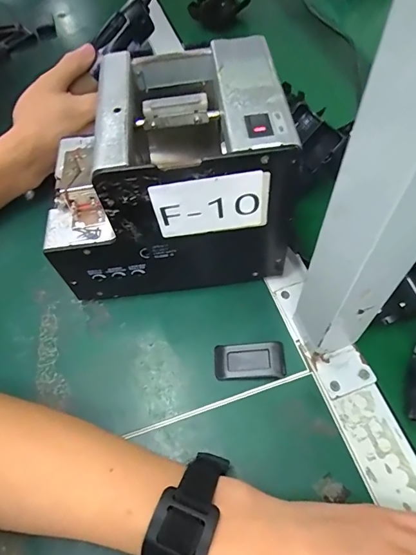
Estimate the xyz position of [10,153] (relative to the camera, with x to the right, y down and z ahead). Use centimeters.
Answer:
(-18.6, -11.7, 36.1)

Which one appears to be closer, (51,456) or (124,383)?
(51,456)

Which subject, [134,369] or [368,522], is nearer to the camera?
[368,522]

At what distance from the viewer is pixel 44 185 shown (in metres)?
0.397

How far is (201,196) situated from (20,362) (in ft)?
0.680

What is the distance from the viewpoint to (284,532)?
8.37 inches

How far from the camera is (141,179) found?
22.6 cm

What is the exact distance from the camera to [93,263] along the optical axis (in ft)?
0.961

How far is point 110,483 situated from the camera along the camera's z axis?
8.87 inches

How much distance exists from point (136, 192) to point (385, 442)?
0.796 feet

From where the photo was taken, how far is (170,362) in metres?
0.311

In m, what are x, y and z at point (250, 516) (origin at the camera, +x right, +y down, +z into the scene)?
(0.025, 0.138, 0.221)

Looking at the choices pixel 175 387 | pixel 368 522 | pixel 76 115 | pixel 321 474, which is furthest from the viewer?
pixel 76 115

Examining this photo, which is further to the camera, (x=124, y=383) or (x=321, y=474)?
(x=124, y=383)

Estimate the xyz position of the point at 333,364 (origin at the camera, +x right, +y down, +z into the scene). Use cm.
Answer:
(9.9, 6.9, 30.1)

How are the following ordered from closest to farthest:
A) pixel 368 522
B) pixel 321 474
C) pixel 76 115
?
pixel 368 522 < pixel 321 474 < pixel 76 115

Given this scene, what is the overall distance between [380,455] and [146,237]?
8.84 inches

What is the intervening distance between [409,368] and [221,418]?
0.148m

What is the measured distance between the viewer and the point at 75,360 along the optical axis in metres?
0.316

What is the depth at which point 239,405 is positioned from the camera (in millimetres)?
292

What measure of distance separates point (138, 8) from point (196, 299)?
0.991ft

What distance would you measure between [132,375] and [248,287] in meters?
0.125

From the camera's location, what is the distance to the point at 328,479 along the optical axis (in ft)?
0.862
